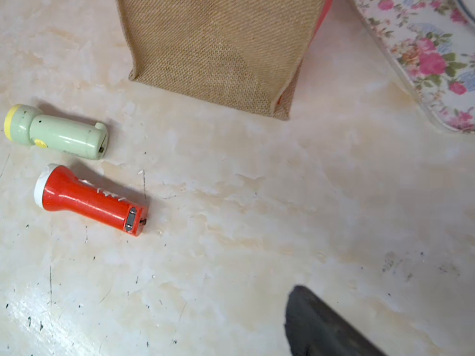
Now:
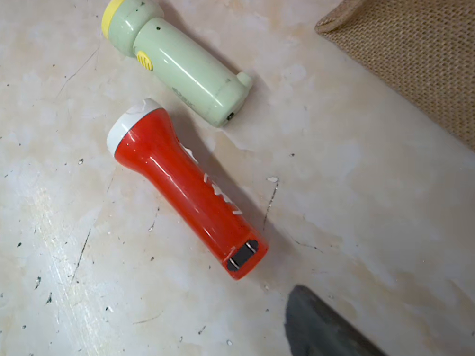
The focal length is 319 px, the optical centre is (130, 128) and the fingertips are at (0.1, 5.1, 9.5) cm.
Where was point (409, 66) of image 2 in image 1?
[175, 79]
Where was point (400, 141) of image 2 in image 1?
[191, 117]
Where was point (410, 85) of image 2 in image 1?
[181, 88]
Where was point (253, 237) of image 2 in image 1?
[132, 206]
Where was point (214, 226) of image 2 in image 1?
[113, 213]
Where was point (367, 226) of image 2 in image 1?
[193, 169]
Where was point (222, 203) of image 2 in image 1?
[111, 198]
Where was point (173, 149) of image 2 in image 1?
[73, 184]
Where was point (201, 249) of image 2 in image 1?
[118, 233]
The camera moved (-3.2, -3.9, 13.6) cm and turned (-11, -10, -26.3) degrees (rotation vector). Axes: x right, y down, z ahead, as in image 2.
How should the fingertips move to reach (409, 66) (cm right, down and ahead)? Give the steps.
In image 1: (175, 79)
Lens distortion: small
Corrected for the turn = (175, 79) rotated by (11, 10, 26.3) degrees = (269, 53)
Disparity in x = 269 - 409 = -140 px
Pixels from centre = 269 - 130 = 139 px
Depth = (focal length * move right - pixels from centre * move ahead) / disparity = (319 * (-3.2) - 139 * 13.6) / (-140) = (-1020.8 - 1890.4) / (-140) = -2911.2 / (-140) = 20.8 cm
Right of the camera: about 18.3 cm
Down from the camera: about -3.7 cm
Offset = (right, down, depth) - fingertips = (18.3, -3.7, 20.8) - (0.1, 5.1, 9.5) = (18.2, -8.8, 11.3) cm
Between the fingers? no
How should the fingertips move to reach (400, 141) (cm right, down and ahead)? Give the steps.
In image 1: (191, 117)
Lens distortion: small
Corrected for the turn = (191, 117) rotated by (11, 10, 26.3) degrees = (264, 98)
Disparity in x = 264 - 400 = -136 px
Pixels from centre = 264 - 130 = 134 px
Depth = (focal length * move right - pixels from centre * move ahead) / disparity = (319 * (-3.2) - 134 * 13.6) / (-136) = (-1020.8 - 1822.4) / (-136) = -2843.2 / (-136) = 20.9 cm
Right of the camera = (x - centre x) * depth / focal length = (400 - 130) * 20.9 / 319 = 17.7 cm
Down from the camera = (y - centre y) * depth / focal length = (141 - 128) * 20.9 / 319 = 0.9 cm
Offset = (right, down, depth) - fingertips = (17.7, 0.9, 20.9) - (0.1, 5.1, 9.5) = (17.6, -4.2, 11.4) cm
Between the fingers? no
